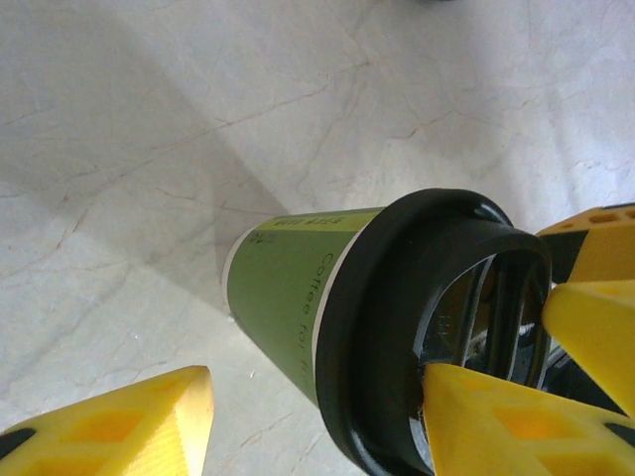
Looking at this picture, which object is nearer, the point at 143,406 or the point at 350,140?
the point at 143,406

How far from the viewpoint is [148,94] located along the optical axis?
0.535 feet

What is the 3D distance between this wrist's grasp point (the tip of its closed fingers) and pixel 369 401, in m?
0.014

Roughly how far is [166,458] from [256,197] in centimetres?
14.2

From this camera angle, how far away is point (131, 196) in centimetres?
16.3

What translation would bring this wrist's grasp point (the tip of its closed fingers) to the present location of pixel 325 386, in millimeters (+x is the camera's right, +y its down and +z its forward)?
(3, 1, 2)

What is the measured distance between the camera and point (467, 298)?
0.358 feet

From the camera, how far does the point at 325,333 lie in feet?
0.317

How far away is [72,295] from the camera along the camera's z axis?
0.155 m

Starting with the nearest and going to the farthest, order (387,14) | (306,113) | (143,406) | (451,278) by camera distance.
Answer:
(143,406) → (451,278) → (306,113) → (387,14)

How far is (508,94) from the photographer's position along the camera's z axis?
30.9cm

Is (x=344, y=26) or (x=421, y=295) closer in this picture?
(x=421, y=295)

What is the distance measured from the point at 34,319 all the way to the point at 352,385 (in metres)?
0.128

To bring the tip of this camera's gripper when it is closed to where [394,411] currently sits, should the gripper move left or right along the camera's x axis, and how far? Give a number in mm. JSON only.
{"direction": "right", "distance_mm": 18}

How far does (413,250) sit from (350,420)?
0.045 meters

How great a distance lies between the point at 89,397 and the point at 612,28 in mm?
552

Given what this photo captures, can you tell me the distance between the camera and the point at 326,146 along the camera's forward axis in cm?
21.6

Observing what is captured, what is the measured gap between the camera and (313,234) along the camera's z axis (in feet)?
0.420

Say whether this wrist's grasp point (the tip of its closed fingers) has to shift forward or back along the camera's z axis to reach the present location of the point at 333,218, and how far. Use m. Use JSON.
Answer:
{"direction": "forward", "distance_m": 0.041}

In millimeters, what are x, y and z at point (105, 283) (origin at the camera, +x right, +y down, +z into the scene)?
(-86, 18, 161)

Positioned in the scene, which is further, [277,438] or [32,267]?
[277,438]

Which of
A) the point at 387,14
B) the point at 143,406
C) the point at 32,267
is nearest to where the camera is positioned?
the point at 143,406

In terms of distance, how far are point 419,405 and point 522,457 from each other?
0.036m

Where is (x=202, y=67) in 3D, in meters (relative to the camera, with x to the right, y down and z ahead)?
(-0.049, -0.077, 0.175)

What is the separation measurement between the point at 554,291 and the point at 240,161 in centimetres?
14.0

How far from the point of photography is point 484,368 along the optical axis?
123 millimetres

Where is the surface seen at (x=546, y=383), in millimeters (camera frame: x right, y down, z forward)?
(231, 142, 380)
